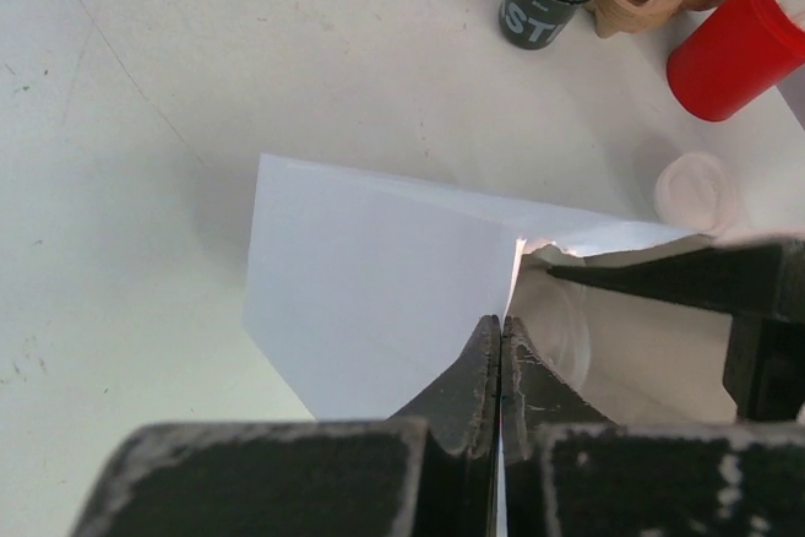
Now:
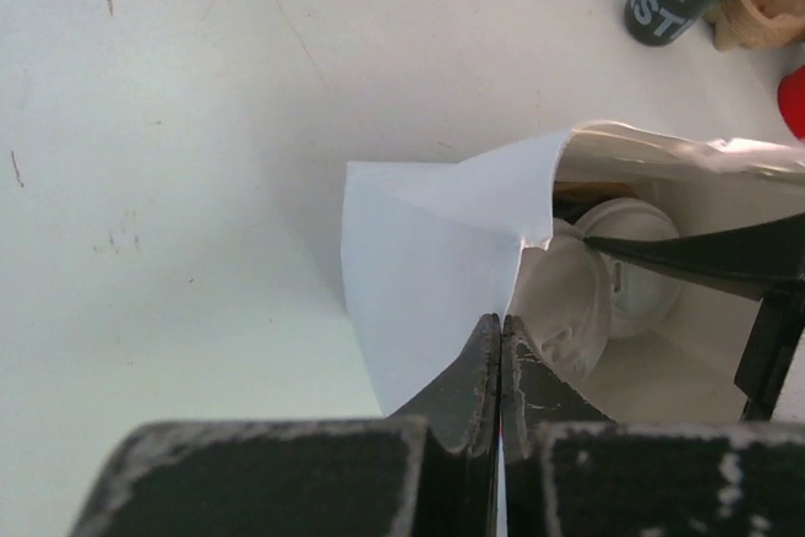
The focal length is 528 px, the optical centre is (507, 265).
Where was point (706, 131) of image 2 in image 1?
[597, 126]
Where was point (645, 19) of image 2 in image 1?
[517, 28]
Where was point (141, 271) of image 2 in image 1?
[54, 393]
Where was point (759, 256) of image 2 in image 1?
moved
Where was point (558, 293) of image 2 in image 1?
hidden
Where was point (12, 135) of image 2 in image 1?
out of view
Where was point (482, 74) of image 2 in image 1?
[362, 117]
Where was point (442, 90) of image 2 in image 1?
[324, 143]
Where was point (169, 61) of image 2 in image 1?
[37, 176]
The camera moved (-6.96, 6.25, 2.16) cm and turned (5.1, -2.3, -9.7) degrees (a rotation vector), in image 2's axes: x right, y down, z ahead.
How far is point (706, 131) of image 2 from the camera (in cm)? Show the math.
Same point in image 1: (597, 126)
Lens distortion: small
With the camera's turn undone = (597, 126) rotated by (-5.1, 2.3, 9.7) degrees = (635, 193)
Shift in x = 635 - 706 = -71 px
Pixels from centre = 635 - 507 = 128 px
Depth = (focal length · move right - pixels from centre · move ahead) / shift = (528 · (-6.96) - 128 · 2.16) / (-71) = (-3674.88 - 276.48) / (-71) = -3951.36 / (-71) = 55.7 cm
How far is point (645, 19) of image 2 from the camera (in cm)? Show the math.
Same point in image 1: (517, 28)
Lens distortion: small
With the camera's turn undone = (517, 28) rotated by (-5.1, 2.3, 9.7) degrees = (572, 88)
Shift in x = 572 - 645 = -73 px
Pixels from centre = 572 - 507 = 65 px
Depth = (focal length · move right - pixels from centre · move ahead) / shift = (528 · (-6.96) - 65 · 2.16) / (-73) = (-3674.88 - 140.4) / (-73) = -3815.28 / (-73) = 52.3 cm
